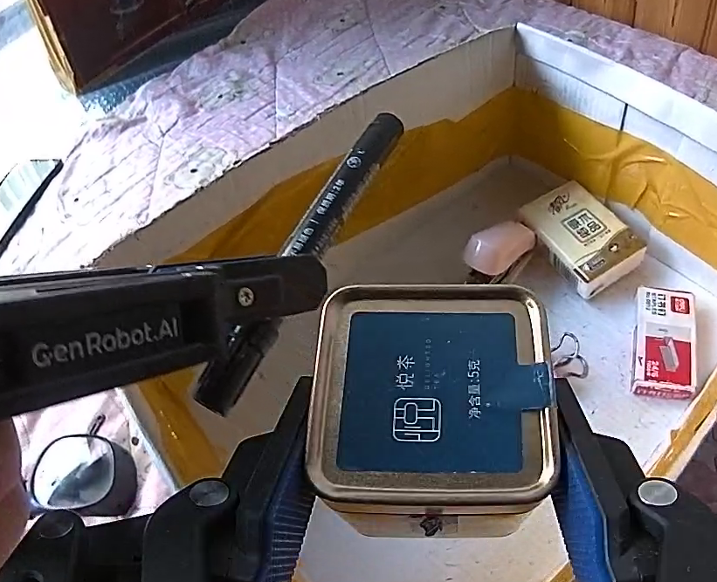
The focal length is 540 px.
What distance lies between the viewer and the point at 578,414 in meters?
0.098

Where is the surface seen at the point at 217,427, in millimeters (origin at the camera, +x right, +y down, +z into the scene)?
(-84, 80, 301)

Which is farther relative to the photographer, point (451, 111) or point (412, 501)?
point (451, 111)

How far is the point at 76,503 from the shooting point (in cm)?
27.0

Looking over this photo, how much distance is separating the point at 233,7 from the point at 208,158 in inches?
14.77

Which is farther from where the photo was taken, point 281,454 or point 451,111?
point 451,111

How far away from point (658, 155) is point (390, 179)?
0.167 m

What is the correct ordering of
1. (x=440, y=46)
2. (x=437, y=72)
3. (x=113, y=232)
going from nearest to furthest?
1. (x=437, y=72)
2. (x=113, y=232)
3. (x=440, y=46)

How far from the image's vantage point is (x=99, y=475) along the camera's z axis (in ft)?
0.924

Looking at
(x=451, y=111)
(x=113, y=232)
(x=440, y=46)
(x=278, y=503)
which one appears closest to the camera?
(x=278, y=503)

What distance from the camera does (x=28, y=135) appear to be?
0.575 meters

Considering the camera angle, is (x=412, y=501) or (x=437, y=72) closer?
(x=412, y=501)

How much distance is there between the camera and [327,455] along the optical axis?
98 millimetres

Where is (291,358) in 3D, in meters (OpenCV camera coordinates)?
(-0.041, 0.041, 0.326)

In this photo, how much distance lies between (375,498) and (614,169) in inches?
11.81

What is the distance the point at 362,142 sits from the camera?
20.8cm

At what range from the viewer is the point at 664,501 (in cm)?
7.1

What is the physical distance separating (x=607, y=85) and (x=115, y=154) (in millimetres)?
459

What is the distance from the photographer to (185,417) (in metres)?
0.282

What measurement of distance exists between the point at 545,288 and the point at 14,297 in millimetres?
305

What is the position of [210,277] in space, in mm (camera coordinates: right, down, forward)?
(-32, -3, 113)

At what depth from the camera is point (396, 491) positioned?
92 millimetres
